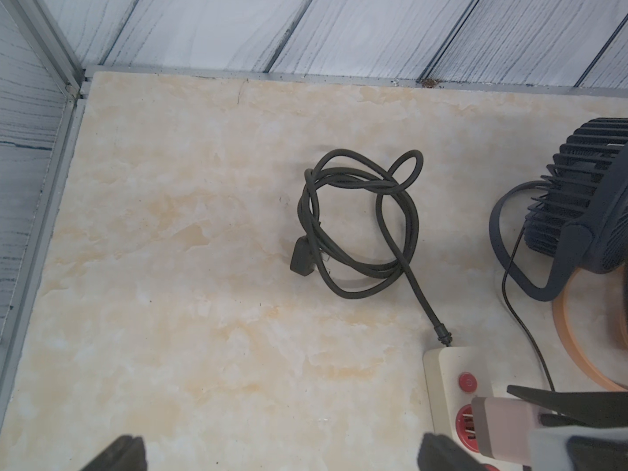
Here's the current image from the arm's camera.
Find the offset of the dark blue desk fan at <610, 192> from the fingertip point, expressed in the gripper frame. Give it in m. right: 0.260 m / up: 0.039 m / forward: 0.167 m
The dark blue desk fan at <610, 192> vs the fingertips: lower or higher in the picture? higher
